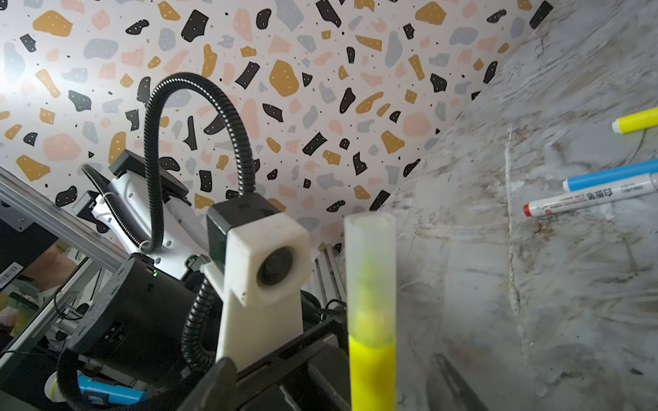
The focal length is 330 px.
Is the spot at <603, 126> located more distant from the camera compared to the white-barrelled pen located at <602, 196>? (yes/no)
=> yes
Tell me whether the spot at <146, 35> is closer to the camera than the capped pen located at <370, 401>. (yes/no)
=> no
Guess how far the spot at <657, 386> is from the lens. Give it in cm. Number only.
=> 20.9
Can you tell me whether the spot at <131, 149> or the spot at <626, 351> is closer to the camera?
=> spot at <626, 351>
distance from camera to the spot at <228, 210>? Give it in cm. Number only.
=> 15.5
Report the depth value at the spot at <305, 348>. Give it in cm. Number only.
=> 18.2
Please compute the straight-line distance between the spot at <131, 149> and the spot at <626, 351>. Give it in cm. Number only.
=> 75.1
